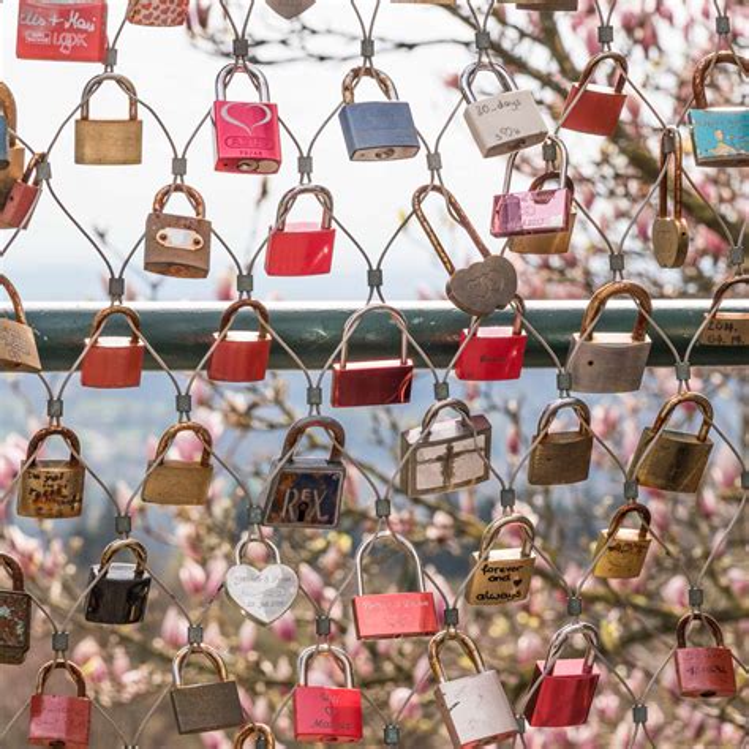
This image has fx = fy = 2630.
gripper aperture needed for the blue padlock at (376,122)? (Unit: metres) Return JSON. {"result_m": 0.04}
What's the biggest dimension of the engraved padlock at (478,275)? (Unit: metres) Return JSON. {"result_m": 0.08}
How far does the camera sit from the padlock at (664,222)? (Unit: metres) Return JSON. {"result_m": 1.60}
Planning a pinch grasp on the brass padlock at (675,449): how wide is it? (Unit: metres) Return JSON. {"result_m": 0.04}
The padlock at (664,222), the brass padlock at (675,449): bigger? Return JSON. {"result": "padlock"}
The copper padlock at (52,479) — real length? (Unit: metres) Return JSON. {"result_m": 0.05}
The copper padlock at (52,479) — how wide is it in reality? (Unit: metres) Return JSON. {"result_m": 0.04}
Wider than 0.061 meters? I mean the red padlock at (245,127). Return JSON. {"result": false}
